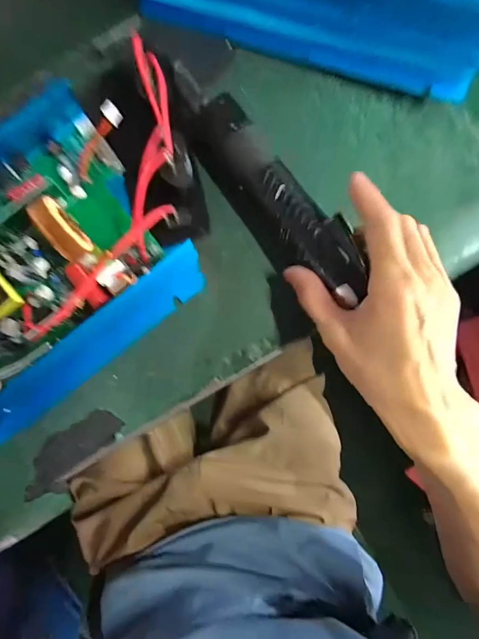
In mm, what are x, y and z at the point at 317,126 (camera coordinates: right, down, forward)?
(59, -149, 296)

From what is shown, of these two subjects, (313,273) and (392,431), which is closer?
(392,431)

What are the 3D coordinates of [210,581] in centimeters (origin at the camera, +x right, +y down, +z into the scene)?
(-2.9, 26.0, 31.3)

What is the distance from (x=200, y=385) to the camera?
0.908 ft

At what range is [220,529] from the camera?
0.354 meters

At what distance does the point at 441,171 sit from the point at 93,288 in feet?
0.942

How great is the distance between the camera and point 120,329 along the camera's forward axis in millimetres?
245

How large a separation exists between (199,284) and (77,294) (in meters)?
0.092

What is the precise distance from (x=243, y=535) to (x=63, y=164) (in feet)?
1.243

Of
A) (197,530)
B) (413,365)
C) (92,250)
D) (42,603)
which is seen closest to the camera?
(413,365)

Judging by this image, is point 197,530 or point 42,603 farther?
point 42,603

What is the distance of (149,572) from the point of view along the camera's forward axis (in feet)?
1.062

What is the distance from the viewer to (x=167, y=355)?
27.8 centimetres

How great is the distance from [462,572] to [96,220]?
1.292 feet

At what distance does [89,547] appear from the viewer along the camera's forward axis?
40.1 centimetres

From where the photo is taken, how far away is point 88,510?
403mm

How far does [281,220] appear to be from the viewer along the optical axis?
0.263m

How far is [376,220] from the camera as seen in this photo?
0.741ft

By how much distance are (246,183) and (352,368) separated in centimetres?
15.4

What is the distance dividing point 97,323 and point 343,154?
0.230 meters

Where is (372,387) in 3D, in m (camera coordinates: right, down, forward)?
(0.085, 0.046, 0.229)

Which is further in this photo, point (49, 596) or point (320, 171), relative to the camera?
point (49, 596)

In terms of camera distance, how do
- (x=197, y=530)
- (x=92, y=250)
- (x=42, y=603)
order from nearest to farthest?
(x=92, y=250), (x=197, y=530), (x=42, y=603)
